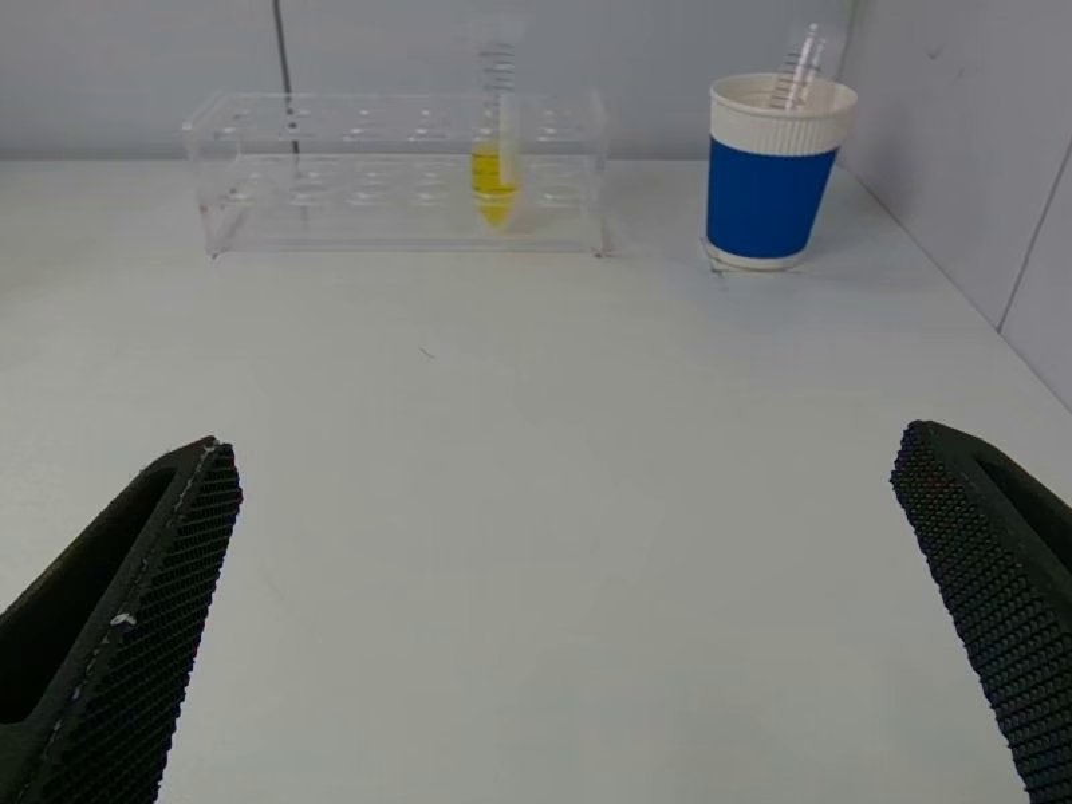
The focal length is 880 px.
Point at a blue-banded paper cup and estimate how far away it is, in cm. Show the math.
Location: (776, 145)
Edges: (777, 269), (782, 109)
Size in pixels = √((782 - 777)² + (269 - 109)²) = 160 px
True size ≈ 8.9 cm
Depth = focal length · true size / size in pixels = 880 · 8.9 / 160 = 49.0 cm
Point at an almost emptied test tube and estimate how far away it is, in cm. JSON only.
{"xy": [489, 169], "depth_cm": 49.9}
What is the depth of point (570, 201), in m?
0.544
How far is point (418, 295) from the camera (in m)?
0.477
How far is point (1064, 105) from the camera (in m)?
0.391
